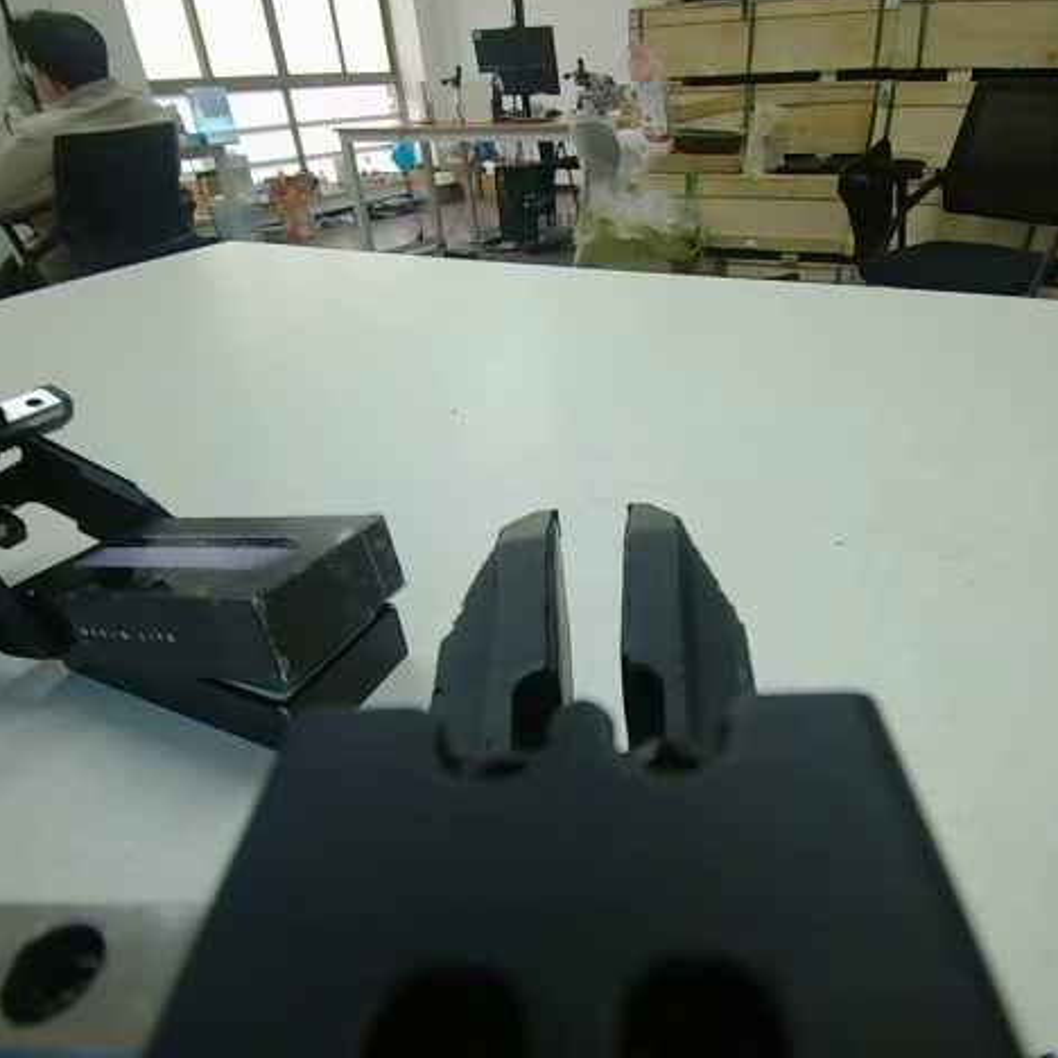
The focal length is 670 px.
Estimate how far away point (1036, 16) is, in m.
1.834
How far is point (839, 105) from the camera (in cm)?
216.1
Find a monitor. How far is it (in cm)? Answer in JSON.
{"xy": [518, 53], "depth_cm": 313.8}
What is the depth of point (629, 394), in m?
0.417
